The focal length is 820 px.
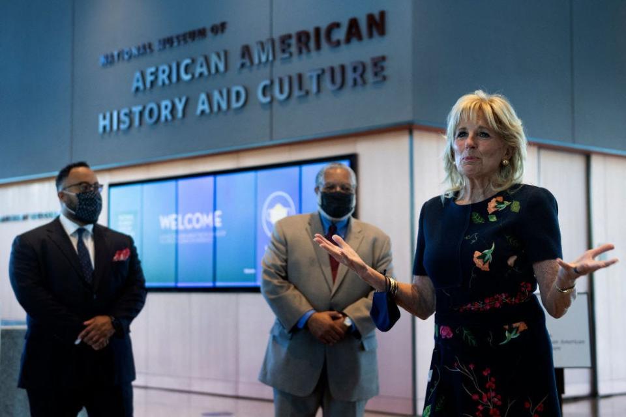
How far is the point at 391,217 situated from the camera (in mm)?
7324

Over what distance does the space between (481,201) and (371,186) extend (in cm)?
518

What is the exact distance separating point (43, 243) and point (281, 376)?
1362 millimetres

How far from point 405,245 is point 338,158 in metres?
1.12

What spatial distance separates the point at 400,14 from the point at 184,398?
4.48m

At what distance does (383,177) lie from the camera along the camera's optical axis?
7.39 m

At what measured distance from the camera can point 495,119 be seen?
2.30 meters

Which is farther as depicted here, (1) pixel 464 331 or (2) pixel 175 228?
(2) pixel 175 228

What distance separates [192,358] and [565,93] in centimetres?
483

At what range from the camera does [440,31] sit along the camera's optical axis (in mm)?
7121

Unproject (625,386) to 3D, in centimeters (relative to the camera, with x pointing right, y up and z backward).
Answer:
(339, -193, -891)

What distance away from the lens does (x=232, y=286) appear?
8664 mm

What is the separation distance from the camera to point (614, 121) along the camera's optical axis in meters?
8.59

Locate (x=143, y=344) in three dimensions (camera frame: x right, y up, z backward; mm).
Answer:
(-1977, -1589, -9594)

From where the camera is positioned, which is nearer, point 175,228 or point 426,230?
point 426,230

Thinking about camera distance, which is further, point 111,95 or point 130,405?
point 111,95

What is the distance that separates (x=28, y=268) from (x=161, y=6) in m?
5.94

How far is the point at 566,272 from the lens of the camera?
2.01 m

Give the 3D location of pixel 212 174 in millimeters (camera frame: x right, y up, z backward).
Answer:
(-1084, 371, -8891)

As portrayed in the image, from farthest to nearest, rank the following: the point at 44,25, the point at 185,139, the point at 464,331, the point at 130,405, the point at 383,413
the point at 44,25, the point at 185,139, the point at 383,413, the point at 130,405, the point at 464,331

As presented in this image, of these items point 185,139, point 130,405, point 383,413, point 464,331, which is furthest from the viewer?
point 185,139

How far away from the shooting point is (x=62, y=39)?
33.9 feet

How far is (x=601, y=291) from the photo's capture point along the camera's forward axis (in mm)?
8742
